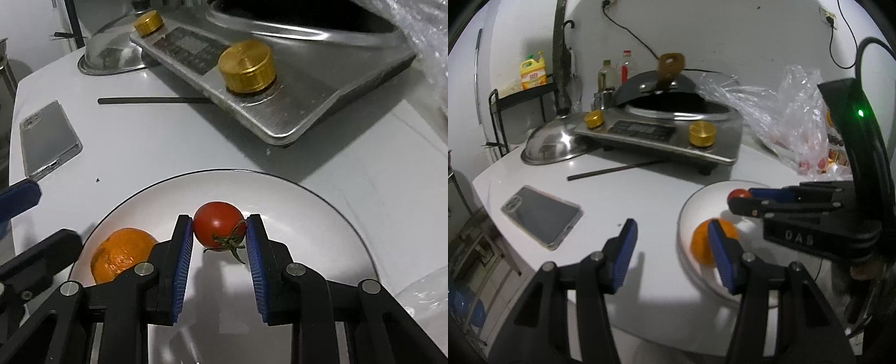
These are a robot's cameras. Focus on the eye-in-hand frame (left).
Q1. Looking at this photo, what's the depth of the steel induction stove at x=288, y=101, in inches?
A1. 6.1 inches.

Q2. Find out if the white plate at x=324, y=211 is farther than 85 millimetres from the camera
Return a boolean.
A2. True

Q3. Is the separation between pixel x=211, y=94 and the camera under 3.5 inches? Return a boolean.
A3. False

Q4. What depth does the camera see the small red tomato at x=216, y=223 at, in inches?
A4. 4.6 inches.

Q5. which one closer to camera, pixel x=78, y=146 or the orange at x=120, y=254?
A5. The orange at x=120, y=254.

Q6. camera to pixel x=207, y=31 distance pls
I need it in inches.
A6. 9.5 inches.

